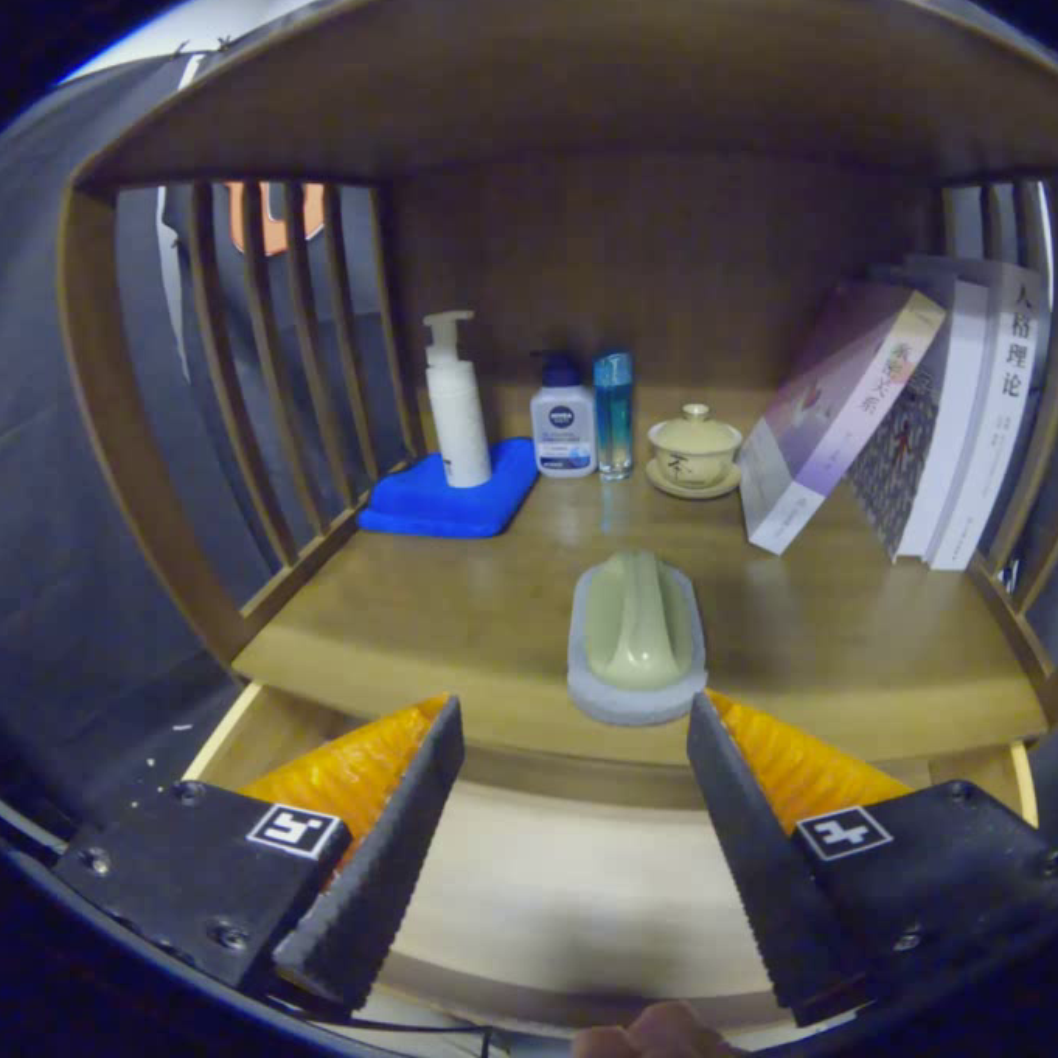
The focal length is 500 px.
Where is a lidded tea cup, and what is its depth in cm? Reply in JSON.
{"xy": [696, 448], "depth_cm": 40.5}
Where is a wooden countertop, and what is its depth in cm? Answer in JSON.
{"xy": [445, 622], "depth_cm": 30.9}
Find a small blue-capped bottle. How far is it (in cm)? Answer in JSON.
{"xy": [563, 426], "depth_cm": 46.0}
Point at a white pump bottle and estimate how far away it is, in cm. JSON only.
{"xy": [455, 404], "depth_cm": 42.7}
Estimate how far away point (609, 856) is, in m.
0.245
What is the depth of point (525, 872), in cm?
23.4
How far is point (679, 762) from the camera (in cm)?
20.6
